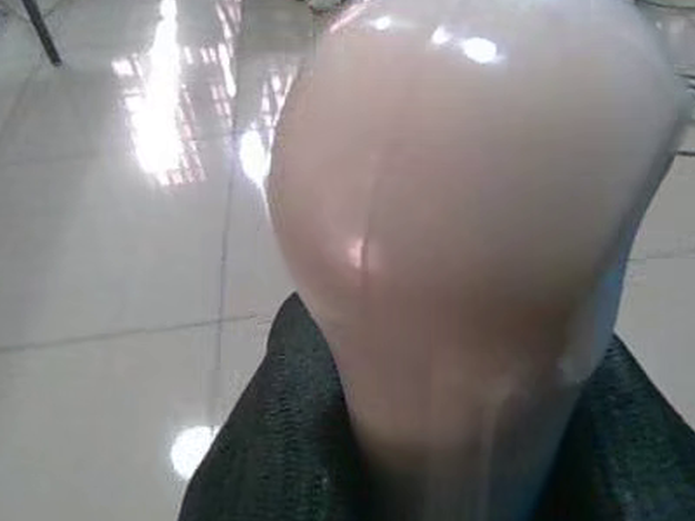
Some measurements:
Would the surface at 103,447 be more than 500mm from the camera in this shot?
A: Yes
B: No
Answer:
A: Yes
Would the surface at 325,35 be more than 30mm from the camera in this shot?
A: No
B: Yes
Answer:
B: Yes
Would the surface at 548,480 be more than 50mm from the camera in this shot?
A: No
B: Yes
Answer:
B: Yes
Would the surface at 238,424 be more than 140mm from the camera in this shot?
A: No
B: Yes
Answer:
A: No
